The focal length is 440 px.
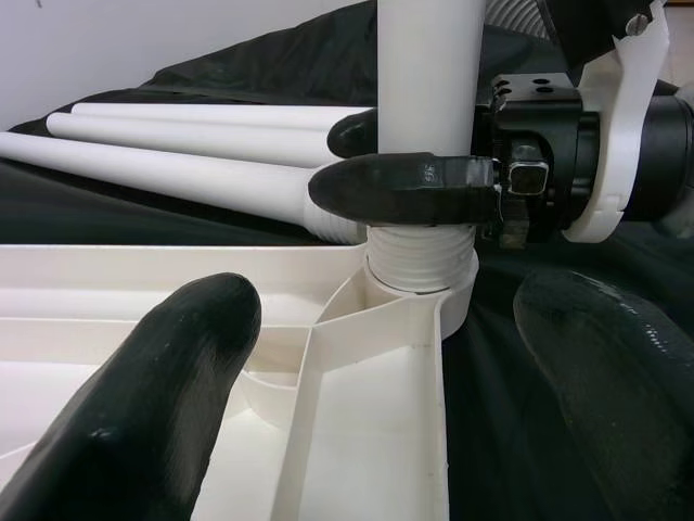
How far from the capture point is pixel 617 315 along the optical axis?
0.237 ft

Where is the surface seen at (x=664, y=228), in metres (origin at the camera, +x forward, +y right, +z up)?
(0.158, 0.112, 0.011)

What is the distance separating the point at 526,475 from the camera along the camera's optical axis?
164 millimetres

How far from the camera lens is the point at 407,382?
0.183m

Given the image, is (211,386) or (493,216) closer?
(211,386)

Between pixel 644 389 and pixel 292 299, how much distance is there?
182 mm

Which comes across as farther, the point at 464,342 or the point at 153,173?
the point at 153,173

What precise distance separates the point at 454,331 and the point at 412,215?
0.083m

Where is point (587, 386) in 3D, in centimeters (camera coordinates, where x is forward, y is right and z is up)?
(7.6, 4.0, -2.2)

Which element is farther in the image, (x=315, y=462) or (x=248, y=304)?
(x=315, y=462)

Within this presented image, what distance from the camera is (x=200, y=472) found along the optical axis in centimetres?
7.1

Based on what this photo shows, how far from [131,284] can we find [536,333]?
8.46 inches

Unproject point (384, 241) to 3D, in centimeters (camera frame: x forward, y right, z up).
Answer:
(17.5, 1.3, 0.7)

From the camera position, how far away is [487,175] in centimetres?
13.9

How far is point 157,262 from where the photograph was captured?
230 mm

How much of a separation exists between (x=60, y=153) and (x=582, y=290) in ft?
1.284

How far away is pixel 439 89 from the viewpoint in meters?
0.139

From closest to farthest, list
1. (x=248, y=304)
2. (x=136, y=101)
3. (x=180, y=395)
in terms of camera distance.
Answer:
(x=180, y=395) < (x=248, y=304) < (x=136, y=101)

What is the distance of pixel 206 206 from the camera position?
0.302m

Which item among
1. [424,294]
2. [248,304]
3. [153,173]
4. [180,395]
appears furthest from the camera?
[153,173]

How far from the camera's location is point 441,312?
0.188 metres

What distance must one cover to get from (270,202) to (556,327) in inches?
8.00

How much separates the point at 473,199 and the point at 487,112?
1.52 inches
